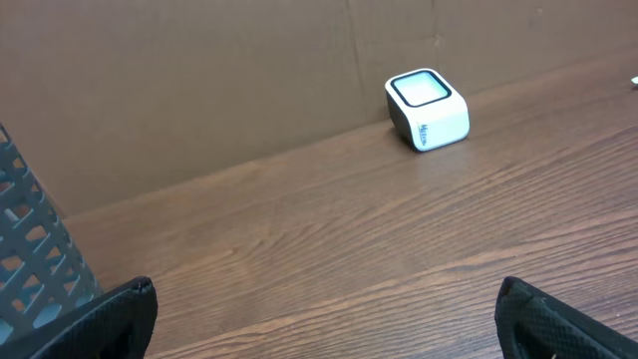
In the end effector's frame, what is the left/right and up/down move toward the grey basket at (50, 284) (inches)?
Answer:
left 8.0; down 4.1
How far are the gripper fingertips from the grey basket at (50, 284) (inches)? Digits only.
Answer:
9.9
